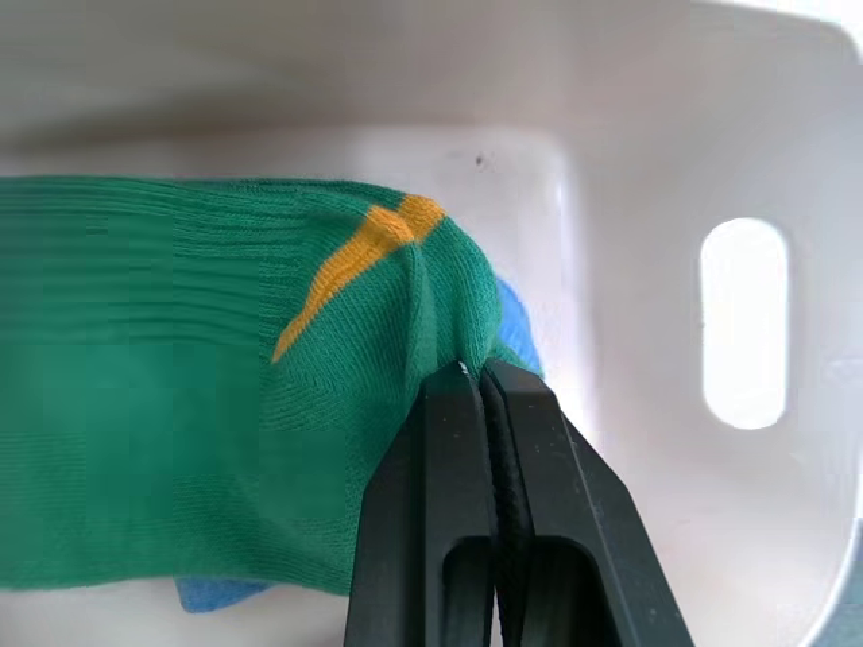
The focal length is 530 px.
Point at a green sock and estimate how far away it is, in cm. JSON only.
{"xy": [175, 403], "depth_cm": 12.5}
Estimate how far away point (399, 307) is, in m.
0.098
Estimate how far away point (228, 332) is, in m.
0.119
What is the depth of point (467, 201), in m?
0.161
